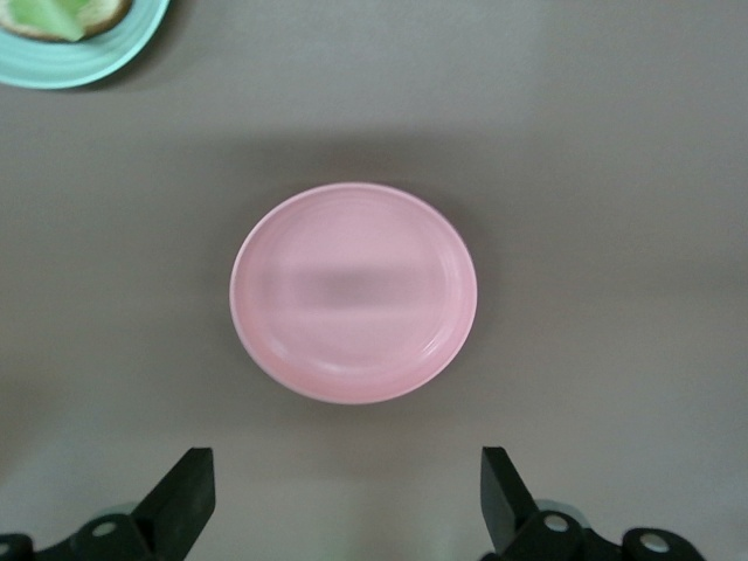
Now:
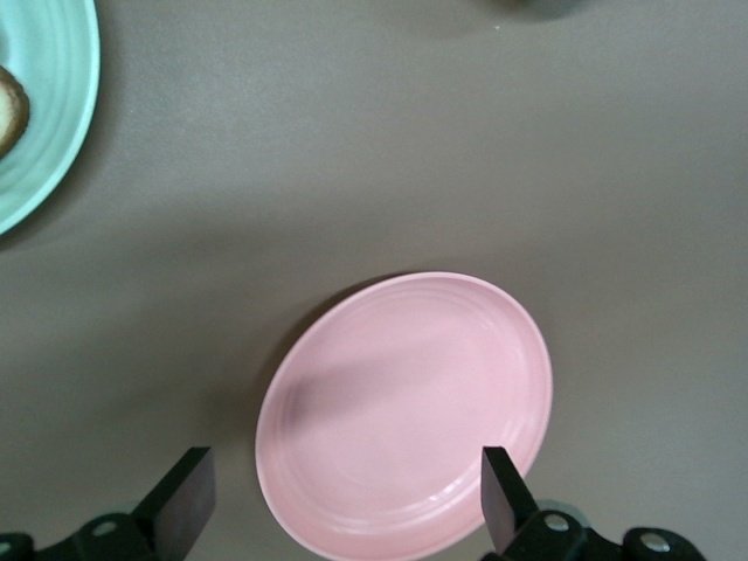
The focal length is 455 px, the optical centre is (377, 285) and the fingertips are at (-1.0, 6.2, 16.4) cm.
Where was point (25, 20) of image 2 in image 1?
out of view
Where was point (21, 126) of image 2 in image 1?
[127, 6]
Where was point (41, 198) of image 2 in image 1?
[129, 58]
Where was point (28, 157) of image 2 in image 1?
[128, 29]
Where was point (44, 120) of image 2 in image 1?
[142, 5]
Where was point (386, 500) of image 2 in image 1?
[332, 356]
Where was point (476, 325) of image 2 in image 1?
[427, 246]
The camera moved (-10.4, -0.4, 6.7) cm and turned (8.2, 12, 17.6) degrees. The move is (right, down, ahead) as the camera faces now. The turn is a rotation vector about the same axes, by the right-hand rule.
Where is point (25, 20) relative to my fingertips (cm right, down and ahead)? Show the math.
In image 1: out of view, so can't triangulate
Estimated depth ≈ 19.0 cm
Right of the camera = (x - centre x) × depth / focal length = (25 - 377) × 19.0 / 455 = -14.7 cm
Down from the camera = (y - centre y) × depth / focal length = (20 - 285) × 19.0 / 455 = -11.1 cm
From the fingertips = (right, down, depth) - fingertips = (-14.7, -11.1, 19.0) - (-1.0, 6.2, 16.4) = (-13.7, -17.3, 2.6) cm
Between the fingers? no
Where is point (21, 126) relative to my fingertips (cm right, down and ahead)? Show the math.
In image 1: (127, 6)
Lens distortion: small
Without the rotation = (127, 6) rotated by (-8.2, -12, -17.6) degrees = (-66, 159)
Shift in x = -66 - 21 = -87 px
Pixels from centre = -66 - 377 = -443 px
Depth = (focal length × move right - pixels from centre × move ahead) / shift = (455 × (-10.4) - (-443) × 6.7) / (-87) = (-4732 - (-2968.1)) / (-87) = -1763.9 / (-87) = 20.3 cm
Right of the camera ≈ -16.1 cm
Down from the camera ≈ -7.1 cm
From the fingertips = (right, down, depth) - fingertips = (-16.1, -7.1, 20.3) - (-1.0, 6.2, 16.4) = (-15.1, -13.3, 3.9) cm
Between the fingers? no
